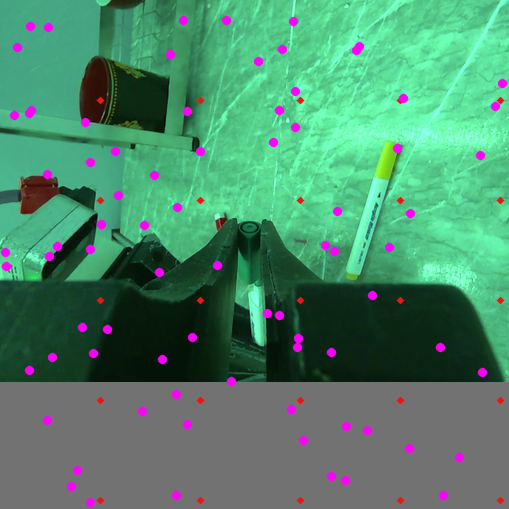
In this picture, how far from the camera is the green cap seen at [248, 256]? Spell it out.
fifteen centimetres
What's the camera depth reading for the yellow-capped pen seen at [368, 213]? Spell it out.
twenty-six centimetres
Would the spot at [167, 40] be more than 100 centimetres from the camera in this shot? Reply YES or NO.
NO
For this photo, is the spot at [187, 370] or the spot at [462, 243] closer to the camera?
the spot at [187, 370]
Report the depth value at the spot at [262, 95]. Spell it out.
thirty-seven centimetres
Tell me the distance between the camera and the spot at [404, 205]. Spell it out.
twenty-five centimetres
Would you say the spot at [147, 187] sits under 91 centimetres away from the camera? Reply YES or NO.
YES
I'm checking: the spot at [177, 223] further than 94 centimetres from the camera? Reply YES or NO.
NO
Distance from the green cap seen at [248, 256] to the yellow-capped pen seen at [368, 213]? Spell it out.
fifteen centimetres
